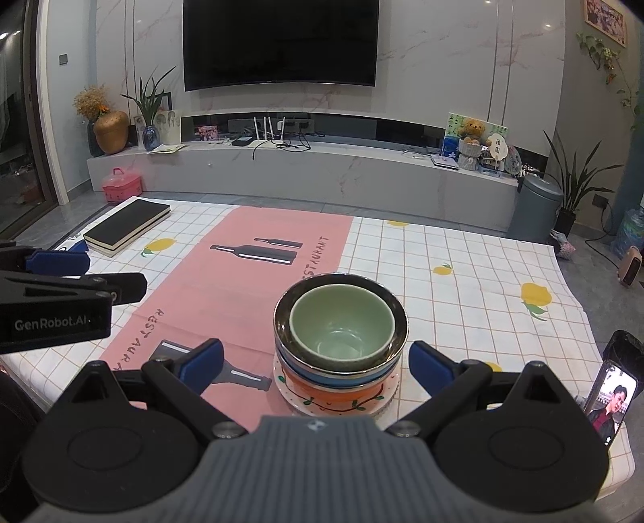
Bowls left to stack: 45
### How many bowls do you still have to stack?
45 bowls

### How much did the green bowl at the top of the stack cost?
I can't tell its price.

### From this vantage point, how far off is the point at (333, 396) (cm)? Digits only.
26.1

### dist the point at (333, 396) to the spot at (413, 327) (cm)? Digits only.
20.4

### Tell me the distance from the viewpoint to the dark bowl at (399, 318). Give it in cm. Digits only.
27.8

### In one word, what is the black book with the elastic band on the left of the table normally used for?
Writing

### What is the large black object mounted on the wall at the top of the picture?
It is a flat-screen television.

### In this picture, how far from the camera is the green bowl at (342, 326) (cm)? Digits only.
31.0

